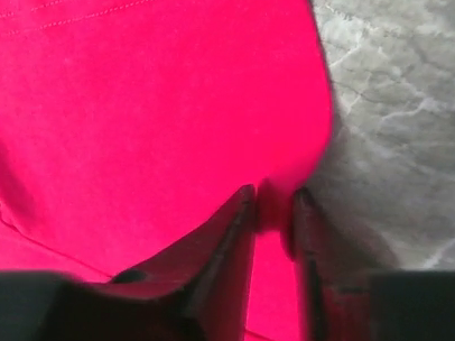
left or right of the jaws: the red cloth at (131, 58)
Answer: Left
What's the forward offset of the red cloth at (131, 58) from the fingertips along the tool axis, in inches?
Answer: 1.5 in
